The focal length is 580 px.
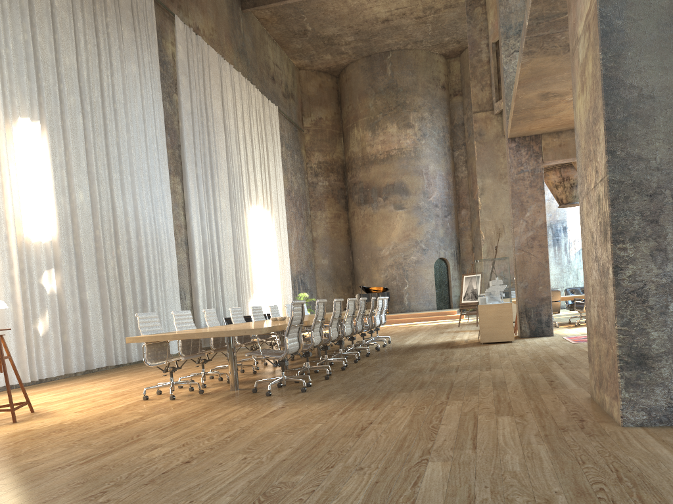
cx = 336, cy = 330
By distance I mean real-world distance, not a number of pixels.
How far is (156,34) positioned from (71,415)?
11.3 m

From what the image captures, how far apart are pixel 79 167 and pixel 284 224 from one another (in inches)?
458

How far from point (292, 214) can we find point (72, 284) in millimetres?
14041

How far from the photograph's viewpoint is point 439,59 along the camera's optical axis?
25.4 metres

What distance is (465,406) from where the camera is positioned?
4861 millimetres

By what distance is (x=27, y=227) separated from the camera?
9.47m

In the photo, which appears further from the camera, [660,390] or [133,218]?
[133,218]

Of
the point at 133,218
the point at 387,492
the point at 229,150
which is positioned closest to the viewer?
the point at 387,492

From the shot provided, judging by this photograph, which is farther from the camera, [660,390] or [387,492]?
[660,390]

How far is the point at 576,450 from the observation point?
130 inches

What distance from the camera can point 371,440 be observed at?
3.93 meters

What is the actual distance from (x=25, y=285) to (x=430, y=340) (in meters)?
7.84

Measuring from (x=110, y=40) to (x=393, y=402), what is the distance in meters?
10.8

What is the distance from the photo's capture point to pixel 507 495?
267cm

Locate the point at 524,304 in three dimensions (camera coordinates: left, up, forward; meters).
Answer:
(-3.64, 0.50, 11.19)

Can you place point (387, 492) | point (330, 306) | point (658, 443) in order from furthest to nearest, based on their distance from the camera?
point (330, 306) → point (658, 443) → point (387, 492)

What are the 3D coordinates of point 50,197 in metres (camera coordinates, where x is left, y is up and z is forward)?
(4.99, 2.32, 10.08)

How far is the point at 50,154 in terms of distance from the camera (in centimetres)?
1007

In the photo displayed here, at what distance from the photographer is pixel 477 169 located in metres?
17.9

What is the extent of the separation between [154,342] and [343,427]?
3133 millimetres

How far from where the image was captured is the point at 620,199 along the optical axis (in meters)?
3.68

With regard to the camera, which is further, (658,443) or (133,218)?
(133,218)

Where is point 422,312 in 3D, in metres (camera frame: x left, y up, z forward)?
(-3.44, 0.69, 23.17)
